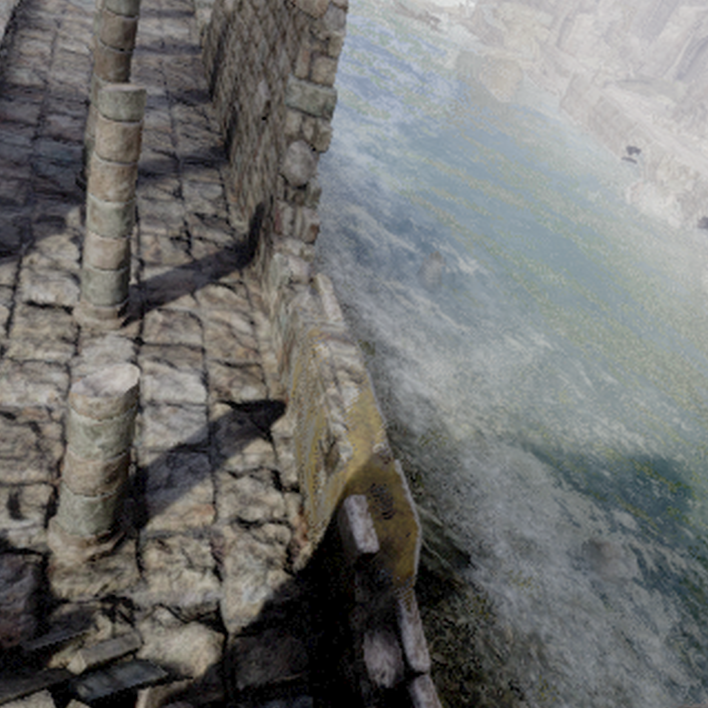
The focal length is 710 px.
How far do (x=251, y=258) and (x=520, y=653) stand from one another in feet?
26.0

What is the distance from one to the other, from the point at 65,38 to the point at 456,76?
27567 millimetres

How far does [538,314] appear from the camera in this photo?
22154 mm

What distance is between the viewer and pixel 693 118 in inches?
1680

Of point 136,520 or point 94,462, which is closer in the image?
point 94,462

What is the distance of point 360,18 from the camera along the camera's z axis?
150 ft

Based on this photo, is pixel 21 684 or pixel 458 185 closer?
pixel 21 684

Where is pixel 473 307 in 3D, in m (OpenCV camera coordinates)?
(3.62, -1.40, 21.07)

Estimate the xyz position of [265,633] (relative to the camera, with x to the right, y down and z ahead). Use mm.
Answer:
(-879, 2817, 7218)

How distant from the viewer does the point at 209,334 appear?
10.6 metres

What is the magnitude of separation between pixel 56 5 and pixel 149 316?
43.2 feet

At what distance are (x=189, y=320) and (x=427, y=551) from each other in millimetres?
5125

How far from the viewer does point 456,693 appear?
9960 millimetres

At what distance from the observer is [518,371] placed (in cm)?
1901

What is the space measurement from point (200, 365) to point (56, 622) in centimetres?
406

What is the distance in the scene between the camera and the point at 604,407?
19068mm

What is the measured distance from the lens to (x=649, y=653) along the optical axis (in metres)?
12.6

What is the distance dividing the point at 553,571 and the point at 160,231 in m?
9.40

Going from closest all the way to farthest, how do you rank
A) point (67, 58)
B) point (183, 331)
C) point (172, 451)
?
point (172, 451), point (183, 331), point (67, 58)

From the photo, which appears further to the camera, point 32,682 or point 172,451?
point 172,451

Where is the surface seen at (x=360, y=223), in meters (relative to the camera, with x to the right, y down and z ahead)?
(0.25, -4.09, 22.17)

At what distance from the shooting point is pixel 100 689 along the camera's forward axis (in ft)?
20.0

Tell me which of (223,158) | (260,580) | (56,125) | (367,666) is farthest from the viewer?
(223,158)
